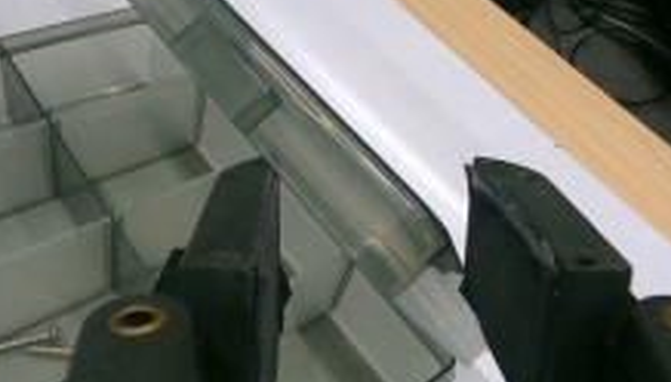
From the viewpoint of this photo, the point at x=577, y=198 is 32.7 cm away.
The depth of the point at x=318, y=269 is 21.7 cm.
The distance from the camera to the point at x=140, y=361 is 6.2 cm.
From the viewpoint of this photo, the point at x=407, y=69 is 36.6 cm away.
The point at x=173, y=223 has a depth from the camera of 23.4 cm.
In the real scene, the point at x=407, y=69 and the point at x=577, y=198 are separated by 11.2 cm, point to point.
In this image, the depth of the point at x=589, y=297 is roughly 7.4 cm.
